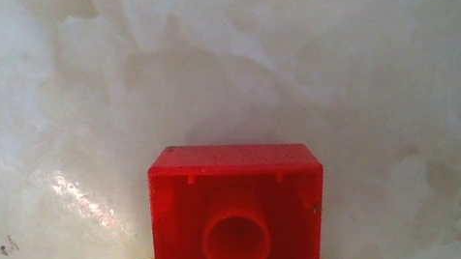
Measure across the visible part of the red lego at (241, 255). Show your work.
True size ≈ 3.0 cm
Edge pixels: (155, 255), (319, 255)
Size in pixels = 319 - 155 = 164 px
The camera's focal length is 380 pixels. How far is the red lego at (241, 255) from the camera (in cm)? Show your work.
Distance = focal length * true size / size in pixels = 380 * 3.0 / 164 = 7.0 cm
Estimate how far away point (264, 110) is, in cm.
8.9
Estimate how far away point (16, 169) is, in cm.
9.6
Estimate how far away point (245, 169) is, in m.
0.067
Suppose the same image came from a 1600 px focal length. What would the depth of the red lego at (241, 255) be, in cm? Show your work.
Distance = focal length * true size / size in pixels = 1600 * 3.0 / 164 = 29.3 cm
